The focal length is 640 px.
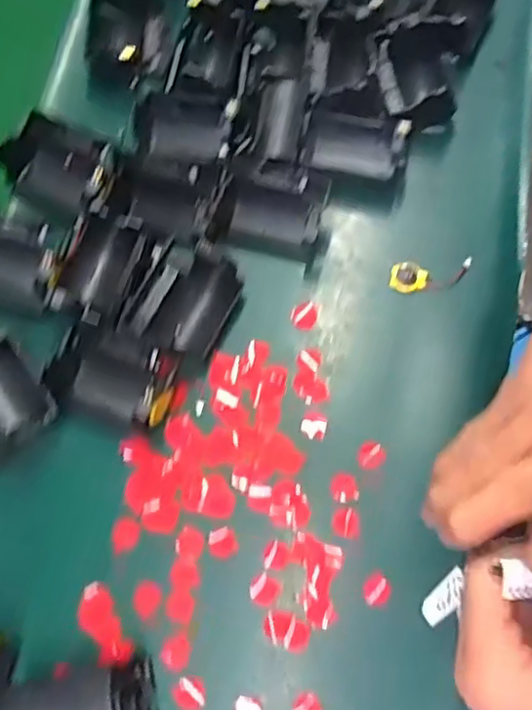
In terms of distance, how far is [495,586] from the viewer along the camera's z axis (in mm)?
256

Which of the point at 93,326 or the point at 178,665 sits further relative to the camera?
the point at 93,326

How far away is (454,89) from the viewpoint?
18.26 inches

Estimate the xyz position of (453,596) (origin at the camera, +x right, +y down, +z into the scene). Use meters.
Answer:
(0.114, 0.144, 0.368)

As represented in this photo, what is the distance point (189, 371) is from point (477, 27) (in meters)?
0.322

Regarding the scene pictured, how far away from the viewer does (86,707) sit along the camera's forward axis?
338 millimetres

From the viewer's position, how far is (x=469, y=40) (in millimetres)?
455

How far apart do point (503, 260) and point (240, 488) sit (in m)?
0.232

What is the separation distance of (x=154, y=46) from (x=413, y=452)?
1.171ft

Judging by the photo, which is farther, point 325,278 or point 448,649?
point 325,278

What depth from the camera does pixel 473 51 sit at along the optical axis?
460mm

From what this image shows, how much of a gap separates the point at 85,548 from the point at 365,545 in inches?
6.58

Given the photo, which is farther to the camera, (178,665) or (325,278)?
(325,278)

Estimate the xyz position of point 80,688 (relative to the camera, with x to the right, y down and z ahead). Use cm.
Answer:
(-9.0, 17.1, 34.5)

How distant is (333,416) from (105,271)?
0.566ft

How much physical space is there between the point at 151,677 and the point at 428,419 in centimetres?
21.8

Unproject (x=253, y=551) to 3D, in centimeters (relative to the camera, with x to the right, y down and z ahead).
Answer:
(-0.3, 11.9, 39.1)

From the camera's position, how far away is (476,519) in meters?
0.261

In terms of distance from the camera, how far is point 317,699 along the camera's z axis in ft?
1.181

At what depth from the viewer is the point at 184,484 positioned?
0.408m

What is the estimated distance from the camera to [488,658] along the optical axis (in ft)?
0.828
